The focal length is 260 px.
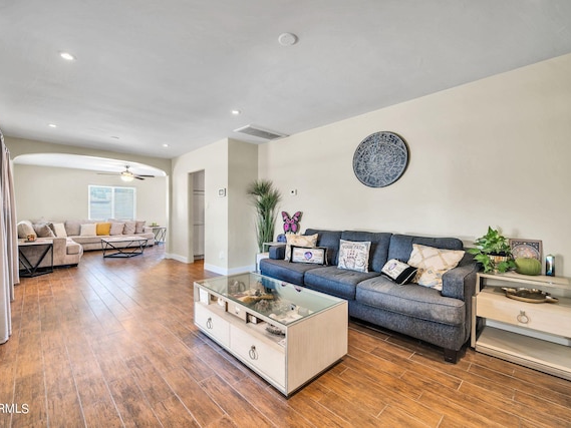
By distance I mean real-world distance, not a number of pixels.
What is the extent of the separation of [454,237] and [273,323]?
7.58 ft

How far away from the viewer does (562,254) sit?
2381 millimetres

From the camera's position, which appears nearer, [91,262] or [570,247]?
[570,247]

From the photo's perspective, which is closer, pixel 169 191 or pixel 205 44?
pixel 205 44

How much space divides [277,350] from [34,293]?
4.11 m

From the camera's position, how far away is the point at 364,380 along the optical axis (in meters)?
1.93

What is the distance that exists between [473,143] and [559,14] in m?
1.15

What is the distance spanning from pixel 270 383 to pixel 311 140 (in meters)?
3.53

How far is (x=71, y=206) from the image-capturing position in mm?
8181

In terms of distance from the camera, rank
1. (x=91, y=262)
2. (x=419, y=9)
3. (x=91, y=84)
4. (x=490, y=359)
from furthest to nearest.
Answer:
(x=91, y=262), (x=91, y=84), (x=490, y=359), (x=419, y=9)

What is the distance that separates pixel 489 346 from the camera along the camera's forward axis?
232cm

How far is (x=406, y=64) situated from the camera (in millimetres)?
2461

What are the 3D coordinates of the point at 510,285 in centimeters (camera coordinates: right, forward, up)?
(218, 261, -69)

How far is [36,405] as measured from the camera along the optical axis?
160cm

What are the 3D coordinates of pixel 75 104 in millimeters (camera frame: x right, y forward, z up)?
(-2671, 3261, 1391)

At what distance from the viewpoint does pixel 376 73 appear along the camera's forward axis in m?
2.61

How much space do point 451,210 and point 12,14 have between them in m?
4.12

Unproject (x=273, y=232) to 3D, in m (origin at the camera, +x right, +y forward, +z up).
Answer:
(-0.24, 5.03, -0.35)

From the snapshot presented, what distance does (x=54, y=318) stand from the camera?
9.44 ft

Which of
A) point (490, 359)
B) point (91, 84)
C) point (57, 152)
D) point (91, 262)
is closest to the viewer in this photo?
point (490, 359)

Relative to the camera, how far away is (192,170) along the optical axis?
589 cm

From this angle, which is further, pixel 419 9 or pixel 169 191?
pixel 169 191

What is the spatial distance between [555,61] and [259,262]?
152 inches
